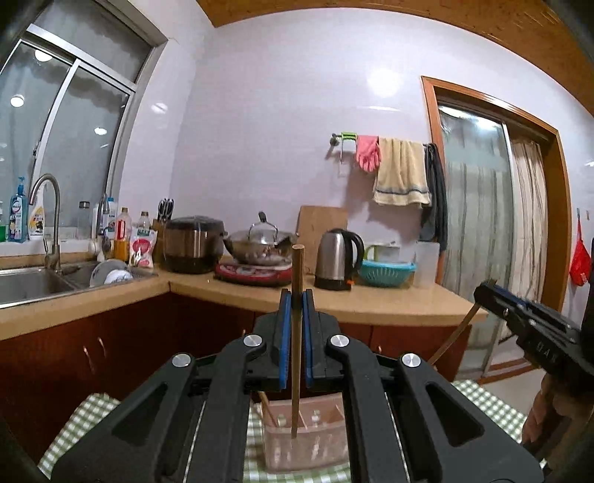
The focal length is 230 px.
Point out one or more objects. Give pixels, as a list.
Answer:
- green-checked tablecloth (85,419)
- pink perforated utensil basket (307,445)
- wooden chopstick (296,356)

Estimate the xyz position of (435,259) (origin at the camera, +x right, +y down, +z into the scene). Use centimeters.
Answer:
(60.8, 8.4, 88.1)

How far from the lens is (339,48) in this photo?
1185mm

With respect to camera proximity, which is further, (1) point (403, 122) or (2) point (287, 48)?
(2) point (287, 48)

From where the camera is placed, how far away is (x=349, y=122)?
3.863 feet

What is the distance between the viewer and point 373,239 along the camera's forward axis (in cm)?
116.4

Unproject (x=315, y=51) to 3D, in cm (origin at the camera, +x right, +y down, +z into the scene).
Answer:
(12.6, -134.1, 121.5)

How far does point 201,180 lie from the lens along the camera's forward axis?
135.8cm

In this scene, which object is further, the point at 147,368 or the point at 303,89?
the point at 303,89

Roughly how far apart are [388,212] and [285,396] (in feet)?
3.256

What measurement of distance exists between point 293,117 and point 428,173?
2.758 ft

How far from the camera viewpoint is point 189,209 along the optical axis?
1.374 meters

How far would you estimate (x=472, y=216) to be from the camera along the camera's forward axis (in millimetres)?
1265

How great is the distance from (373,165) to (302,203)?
0.429m

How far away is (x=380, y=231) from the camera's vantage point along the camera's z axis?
3.793ft

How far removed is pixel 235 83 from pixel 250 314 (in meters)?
1.521

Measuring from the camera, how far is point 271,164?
1267 mm

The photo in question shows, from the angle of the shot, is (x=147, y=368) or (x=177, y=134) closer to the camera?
(x=147, y=368)
